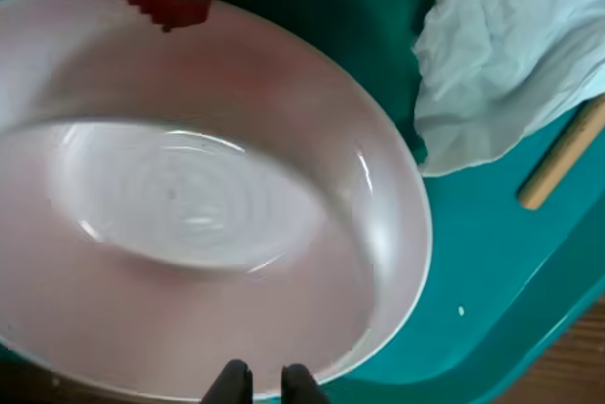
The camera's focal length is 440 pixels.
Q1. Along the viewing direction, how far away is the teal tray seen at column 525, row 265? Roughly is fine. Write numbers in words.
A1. One hundred seventy-two millimetres

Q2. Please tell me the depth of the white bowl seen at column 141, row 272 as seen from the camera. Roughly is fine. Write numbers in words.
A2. One hundred seventy-six millimetres

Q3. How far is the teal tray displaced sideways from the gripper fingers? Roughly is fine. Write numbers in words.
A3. Right one hundred three millimetres

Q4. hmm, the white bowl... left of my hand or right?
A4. Left

